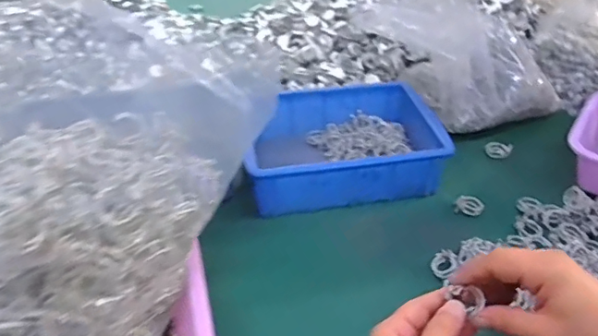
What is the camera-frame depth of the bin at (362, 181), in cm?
68.4
